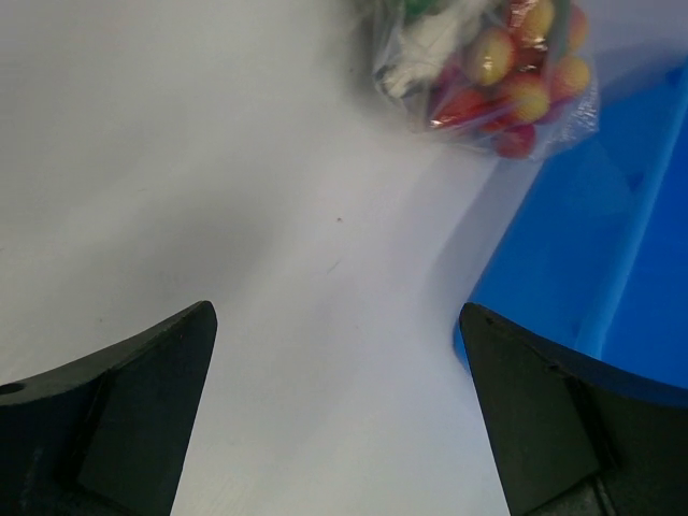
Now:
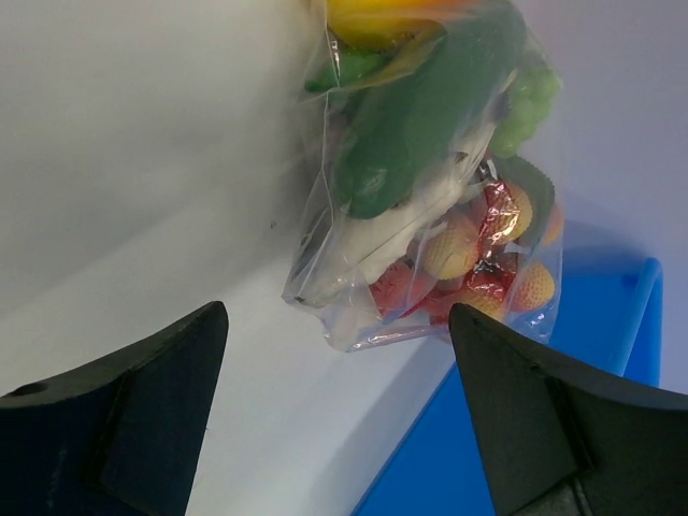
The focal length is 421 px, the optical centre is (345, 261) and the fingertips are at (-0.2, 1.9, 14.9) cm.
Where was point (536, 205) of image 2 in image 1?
[557, 4]
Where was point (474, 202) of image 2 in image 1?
[502, 6]
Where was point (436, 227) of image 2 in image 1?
[474, 29]
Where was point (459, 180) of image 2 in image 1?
out of view
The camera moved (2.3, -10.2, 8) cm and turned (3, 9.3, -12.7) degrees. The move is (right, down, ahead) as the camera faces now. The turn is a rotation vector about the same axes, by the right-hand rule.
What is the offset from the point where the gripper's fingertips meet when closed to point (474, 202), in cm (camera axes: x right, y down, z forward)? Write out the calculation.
Match in image 1: (502, 6)
Lens distortion: small
Without the rotation = (502, 6) rotated by (-3, -9.3, 12.7) degrees = (470, 77)
Parallax in y = 77 − 202 = -125 px
Pixels from centre = 77 − 261 = -184 px
Depth = (focal length × move down − pixels from centre × move ahead) / parallax = (421 × (-10.2) − (-184) × 8) / (-125) = (-4294.2 − (-1472)) / (-125) = -2822.2 / (-125) = 22.6 cm
Right of the camera = (x − centre x) × depth / focal length = (474 − 345) × 22.6 / 421 = 6.9 cm
Down from the camera = (y − centre y) × depth / focal length = (202 − 261) × 22.6 / 421 = -3.2 cm
Offset = (right, down, depth) − fingertips = (6.9, -3.2, 22.6) − (-0.2, 1.9, 14.9) = (7.1, -5.1, 7.7) cm
Is that point where the fingertips would close? no
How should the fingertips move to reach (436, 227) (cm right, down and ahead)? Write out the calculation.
Match in image 1: (474, 29)
Lens distortion: small
Without the rotation = (474, 29) rotated by (-3, -9.3, 12.7) degrees = (442, 90)
Parallax in y = 90 − 227 = -137 px
Pixels from centre = 90 − 261 = -171 px
Depth = (focal length × move down − pixels from centre × move ahead) / parallax = (421 × (-10.2) − (-171) × 8) / (-137) = (-4294.2 − (-1368)) / (-137) = -2926.2 / (-137) = 21.4 cm
Right of the camera = (x − centre x) × depth / focal length = (436 − 345) × 21.4 / 421 = 4.6 cm
Down from the camera = (y − centre y) × depth / focal length = (227 − 261) × 21.4 / 421 = -1.7 cm
Offset = (right, down, depth) − fingertips = (4.6, -1.7, 21.4) − (-0.2, 1.9, 14.9) = (4.8, -3.6, 6.5) cm
Is that point where the fingertips would close? no
